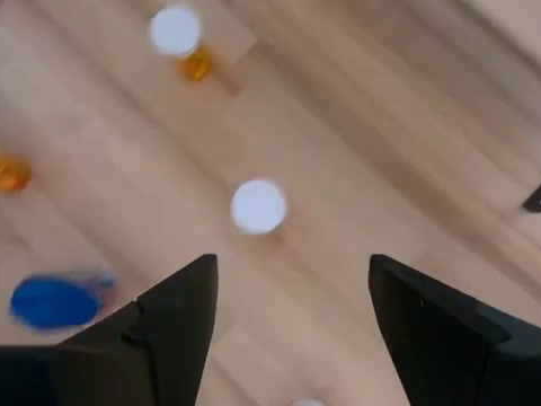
- A tight bounding box around the orange white-capped bottle at (177, 28) must grow to also include the white cap at (259, 201). Which side edge has to be pushed outward, the left or right one?
- Right.
- Which side of the orange white-capped bottle at (177, 28), right or left in the camera view, faces away from the white cap at (259, 201)?
- Left.
